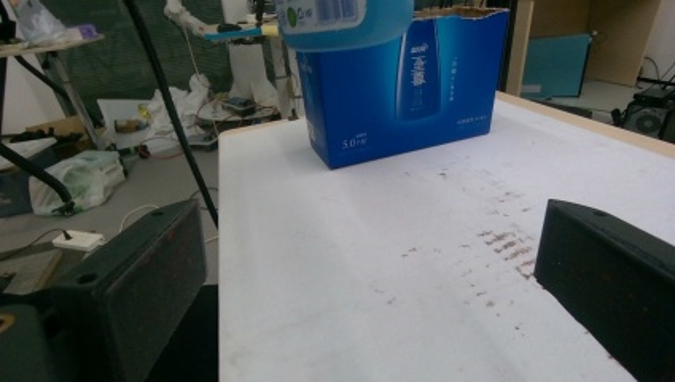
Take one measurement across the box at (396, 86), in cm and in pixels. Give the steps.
Real span: about 25.8 cm
Edges: (306, 107), (498, 63)
Span in the image = sqrt((498 - 306)^2 + (107 - 63)^2) = 197 px
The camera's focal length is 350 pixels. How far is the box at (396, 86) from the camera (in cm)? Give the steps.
Depth = focal length * real span / span in the image = 350 * 25.8 / 197 = 45.8 cm
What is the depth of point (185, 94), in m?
2.903
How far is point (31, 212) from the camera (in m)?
1.883
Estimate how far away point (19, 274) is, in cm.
138.0
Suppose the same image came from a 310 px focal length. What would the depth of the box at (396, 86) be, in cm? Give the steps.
Depth = focal length * real span / span in the image = 310 * 25.8 / 197 = 40.6 cm
